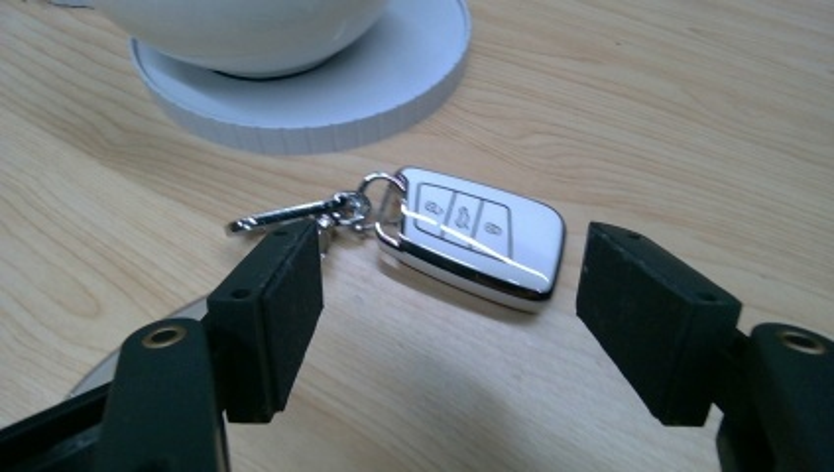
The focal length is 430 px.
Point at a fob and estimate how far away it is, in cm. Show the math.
Pixel: (476, 235)
Opposite edges: (382, 207), (557, 265)
Apparent size = sqrt((557 - 382)^2 + (265 - 207)^2) = 184 px
Physical size: about 6.4 cm
Depth = focal length * physical size / apparent size = 430 * 6.4 / 184 = 15.0 cm
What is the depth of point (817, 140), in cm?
20.5
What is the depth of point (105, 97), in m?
0.200
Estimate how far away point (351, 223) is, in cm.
15.8
